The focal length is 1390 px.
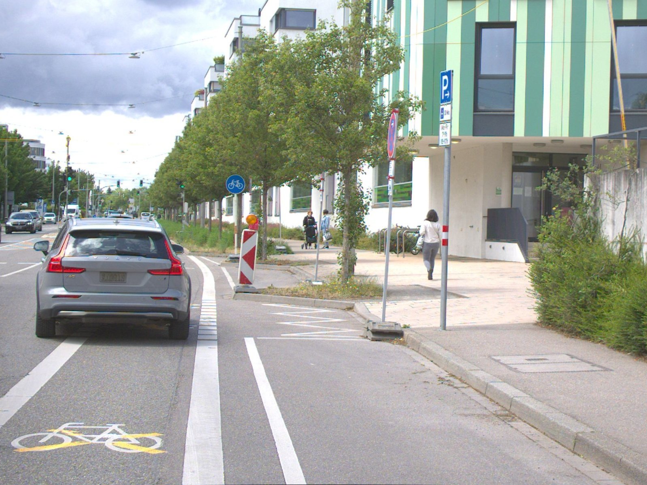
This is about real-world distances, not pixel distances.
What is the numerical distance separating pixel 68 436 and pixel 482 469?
9.96 ft

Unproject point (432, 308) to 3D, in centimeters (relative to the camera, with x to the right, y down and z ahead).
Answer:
(181, 108, 2293)

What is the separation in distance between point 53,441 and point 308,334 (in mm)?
9253

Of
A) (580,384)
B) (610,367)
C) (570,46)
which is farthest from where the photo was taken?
(570,46)

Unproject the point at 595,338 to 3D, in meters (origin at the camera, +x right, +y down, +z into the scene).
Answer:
(3.21, 1.12, 16.40)

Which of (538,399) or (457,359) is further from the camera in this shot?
(457,359)

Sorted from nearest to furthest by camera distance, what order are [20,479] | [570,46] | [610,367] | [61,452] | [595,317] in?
[20,479]
[61,452]
[610,367]
[595,317]
[570,46]

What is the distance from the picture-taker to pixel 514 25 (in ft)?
130

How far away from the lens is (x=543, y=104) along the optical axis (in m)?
38.9

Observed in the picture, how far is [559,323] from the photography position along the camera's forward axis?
59.6 feet

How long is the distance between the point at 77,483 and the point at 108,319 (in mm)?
7414

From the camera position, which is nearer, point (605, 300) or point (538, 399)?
point (538, 399)

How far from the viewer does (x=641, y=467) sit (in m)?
8.34

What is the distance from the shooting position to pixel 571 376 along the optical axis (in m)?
13.1

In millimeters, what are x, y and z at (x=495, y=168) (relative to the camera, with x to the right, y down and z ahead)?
(5433, -2305, 43644)

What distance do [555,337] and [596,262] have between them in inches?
40.6

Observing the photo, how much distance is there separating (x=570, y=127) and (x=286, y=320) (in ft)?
64.5

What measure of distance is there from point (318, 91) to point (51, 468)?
17397 mm

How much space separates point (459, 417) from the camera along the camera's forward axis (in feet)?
36.6

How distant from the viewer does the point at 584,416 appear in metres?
10.5

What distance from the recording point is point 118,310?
1559 centimetres

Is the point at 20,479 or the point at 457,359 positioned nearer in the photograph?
the point at 20,479

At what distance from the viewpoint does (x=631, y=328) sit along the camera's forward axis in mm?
14496
